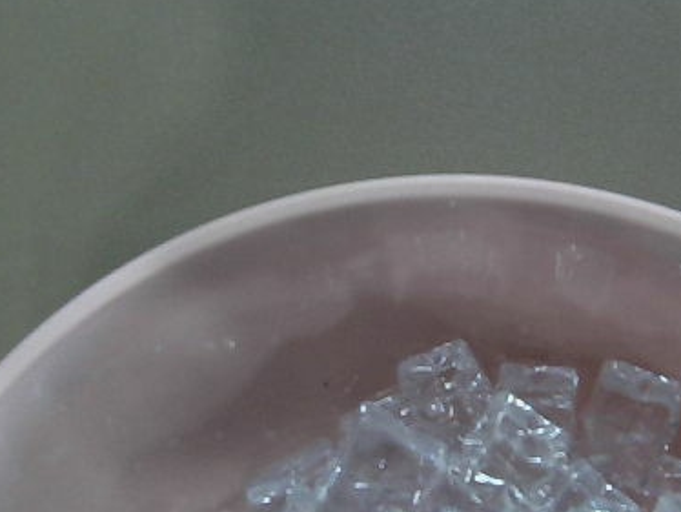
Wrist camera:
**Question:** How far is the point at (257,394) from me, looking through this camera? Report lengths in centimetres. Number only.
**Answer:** 19.3

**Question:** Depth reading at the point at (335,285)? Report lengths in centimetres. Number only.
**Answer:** 15.9

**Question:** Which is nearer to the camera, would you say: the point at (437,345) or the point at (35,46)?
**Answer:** point at (437,345)

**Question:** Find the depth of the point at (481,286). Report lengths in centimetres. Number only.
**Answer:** 16.7

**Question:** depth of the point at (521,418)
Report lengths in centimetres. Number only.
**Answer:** 18.2

